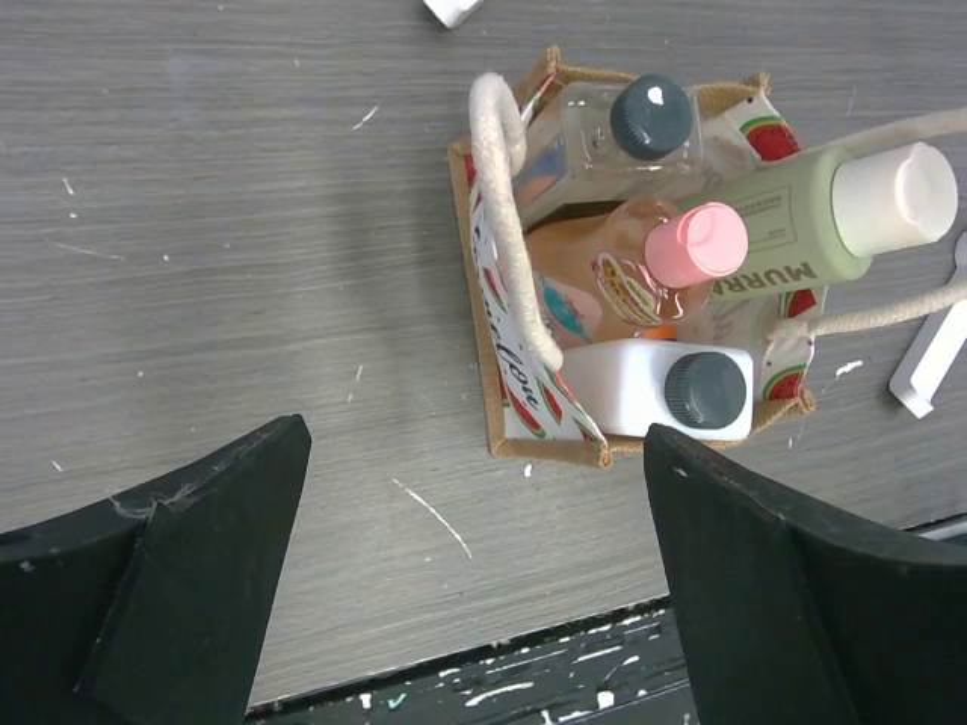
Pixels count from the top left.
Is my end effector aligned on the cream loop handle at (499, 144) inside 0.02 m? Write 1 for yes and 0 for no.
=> 0
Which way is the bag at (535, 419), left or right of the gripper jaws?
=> I'm going with right.
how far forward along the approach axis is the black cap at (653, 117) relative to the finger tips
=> About 16.7 cm along the axis.
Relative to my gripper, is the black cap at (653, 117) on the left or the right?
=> Right, judging by the image.
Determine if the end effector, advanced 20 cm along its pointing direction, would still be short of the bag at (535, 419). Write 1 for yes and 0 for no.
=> 0
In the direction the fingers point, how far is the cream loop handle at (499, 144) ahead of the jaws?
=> The cream loop handle at (499, 144): 7.3 cm.
